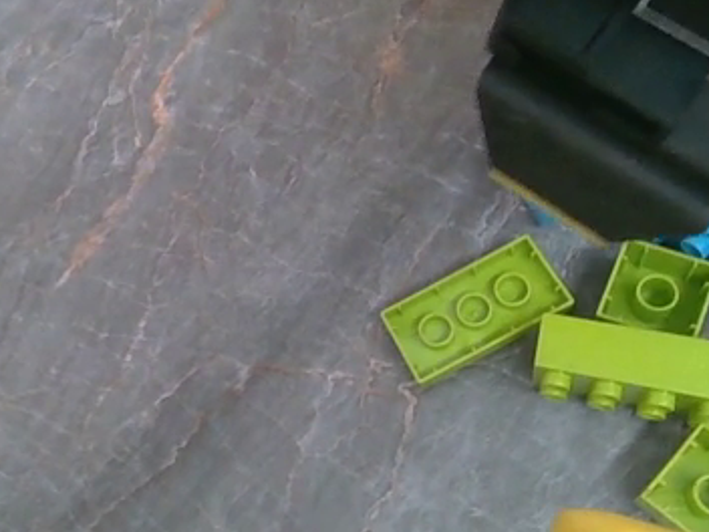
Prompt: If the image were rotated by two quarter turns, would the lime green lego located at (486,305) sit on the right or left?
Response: left

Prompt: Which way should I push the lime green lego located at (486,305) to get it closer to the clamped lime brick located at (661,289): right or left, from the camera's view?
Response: right

